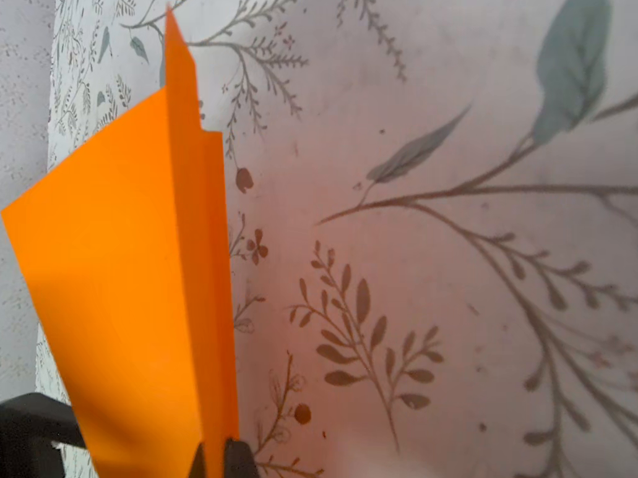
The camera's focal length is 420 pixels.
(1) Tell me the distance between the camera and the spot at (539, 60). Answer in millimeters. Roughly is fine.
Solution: 93 millimeters
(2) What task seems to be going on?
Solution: Handling a folded orange object
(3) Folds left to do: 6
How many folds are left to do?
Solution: There are 6 folds left to do.
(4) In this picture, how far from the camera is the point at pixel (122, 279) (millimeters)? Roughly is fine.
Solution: 97 millimeters
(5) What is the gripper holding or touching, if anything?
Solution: A bright orange folded object
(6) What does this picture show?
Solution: A bright orange folded, sheet-like object stands in front of a pale surface printed with leaves and stems, with dark gripper parts at the lower left.
